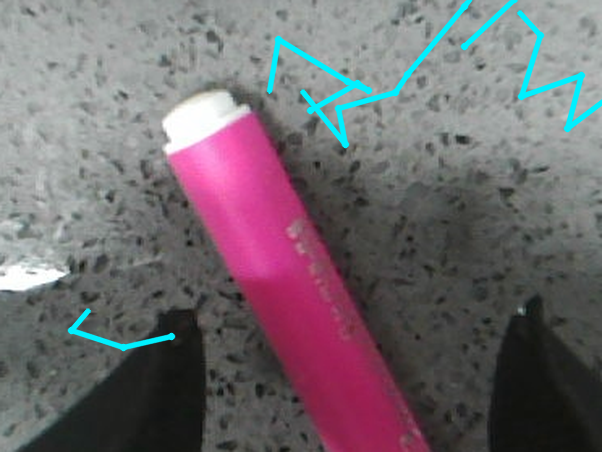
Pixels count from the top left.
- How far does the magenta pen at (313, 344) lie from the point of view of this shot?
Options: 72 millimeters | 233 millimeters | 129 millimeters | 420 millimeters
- 129 millimeters
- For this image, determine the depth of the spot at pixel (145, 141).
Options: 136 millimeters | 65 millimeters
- 136 millimeters
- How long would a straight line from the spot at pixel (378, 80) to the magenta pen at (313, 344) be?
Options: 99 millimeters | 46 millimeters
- 46 millimeters
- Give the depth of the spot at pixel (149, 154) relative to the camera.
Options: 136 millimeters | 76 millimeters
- 136 millimeters
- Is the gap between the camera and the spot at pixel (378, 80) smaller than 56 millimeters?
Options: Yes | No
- No
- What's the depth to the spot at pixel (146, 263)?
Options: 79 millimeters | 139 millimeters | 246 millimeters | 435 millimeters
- 139 millimeters
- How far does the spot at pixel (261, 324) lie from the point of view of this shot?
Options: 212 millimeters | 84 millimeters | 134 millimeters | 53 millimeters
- 134 millimeters
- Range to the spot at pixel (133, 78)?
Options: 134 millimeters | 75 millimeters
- 134 millimeters
